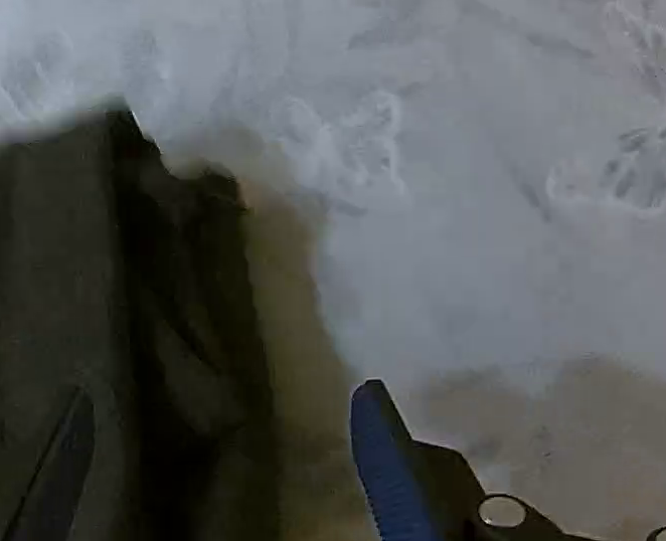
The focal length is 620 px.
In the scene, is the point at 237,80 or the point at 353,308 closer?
the point at 353,308

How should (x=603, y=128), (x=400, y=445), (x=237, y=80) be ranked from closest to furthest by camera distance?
(x=400, y=445)
(x=603, y=128)
(x=237, y=80)

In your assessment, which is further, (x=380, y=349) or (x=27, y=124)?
(x=27, y=124)

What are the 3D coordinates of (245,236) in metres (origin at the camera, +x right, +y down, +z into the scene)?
(-0.032, -0.012, 0.225)

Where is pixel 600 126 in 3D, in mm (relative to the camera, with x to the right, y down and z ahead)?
(111, -56, 231)

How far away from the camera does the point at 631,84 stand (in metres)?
0.240

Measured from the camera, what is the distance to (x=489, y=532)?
3.10 inches

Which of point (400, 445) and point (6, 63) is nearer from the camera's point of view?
point (400, 445)

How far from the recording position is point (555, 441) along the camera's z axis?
0.587ft

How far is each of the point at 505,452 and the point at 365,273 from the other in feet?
0.252

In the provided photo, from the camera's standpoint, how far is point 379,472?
0.336 feet

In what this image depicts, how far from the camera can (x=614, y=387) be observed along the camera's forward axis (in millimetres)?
184

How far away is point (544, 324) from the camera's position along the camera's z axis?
0.197 meters

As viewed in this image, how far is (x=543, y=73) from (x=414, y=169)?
0.255 feet

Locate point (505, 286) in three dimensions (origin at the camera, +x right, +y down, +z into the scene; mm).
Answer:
(59, 6, 205)

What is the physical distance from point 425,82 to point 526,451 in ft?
0.502

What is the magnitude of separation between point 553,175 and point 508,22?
0.088m

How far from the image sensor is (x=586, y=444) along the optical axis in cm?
17.7

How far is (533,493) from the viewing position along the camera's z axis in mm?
173

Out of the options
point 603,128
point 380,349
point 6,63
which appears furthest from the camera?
point 6,63

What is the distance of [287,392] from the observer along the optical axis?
196 millimetres

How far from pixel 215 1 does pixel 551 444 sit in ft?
0.852
